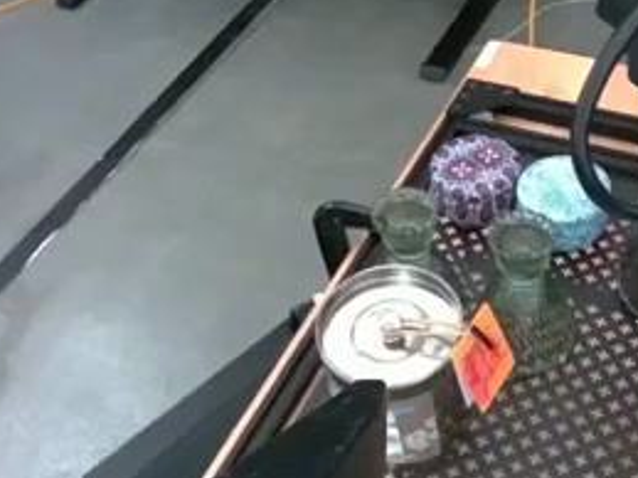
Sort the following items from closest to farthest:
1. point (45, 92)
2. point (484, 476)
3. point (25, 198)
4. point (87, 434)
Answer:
point (484, 476), point (87, 434), point (25, 198), point (45, 92)

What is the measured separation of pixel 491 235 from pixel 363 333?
9.3cm

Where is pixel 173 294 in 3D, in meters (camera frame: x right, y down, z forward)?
(-0.320, 0.129, 1.879)

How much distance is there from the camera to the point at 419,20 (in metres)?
2.498

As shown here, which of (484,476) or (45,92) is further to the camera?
(45,92)

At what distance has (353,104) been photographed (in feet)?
7.436

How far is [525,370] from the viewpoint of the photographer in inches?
18.42

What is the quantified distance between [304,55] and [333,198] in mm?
643

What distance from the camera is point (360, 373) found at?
386mm

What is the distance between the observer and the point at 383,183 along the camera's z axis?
2.023m

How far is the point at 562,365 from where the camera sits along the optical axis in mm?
467

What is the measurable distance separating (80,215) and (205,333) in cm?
55.5

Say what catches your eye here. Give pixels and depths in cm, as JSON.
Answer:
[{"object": "gray concrete floor", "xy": [16, 195], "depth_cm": 221.9}]

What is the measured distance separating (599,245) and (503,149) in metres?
0.094

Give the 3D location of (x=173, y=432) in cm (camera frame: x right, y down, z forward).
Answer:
(-18.4, 25.3, 106.5)

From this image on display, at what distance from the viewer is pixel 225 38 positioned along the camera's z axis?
8.497 ft

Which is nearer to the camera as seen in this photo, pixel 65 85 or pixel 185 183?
pixel 185 183

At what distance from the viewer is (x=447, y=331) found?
389 millimetres
